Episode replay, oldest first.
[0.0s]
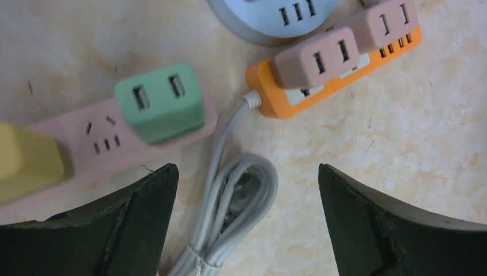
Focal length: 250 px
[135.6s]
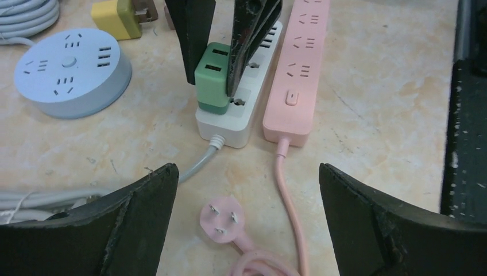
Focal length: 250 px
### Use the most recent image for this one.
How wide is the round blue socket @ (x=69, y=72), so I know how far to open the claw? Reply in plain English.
Side to side, the width of the round blue socket @ (x=69, y=72) is about 101 mm.

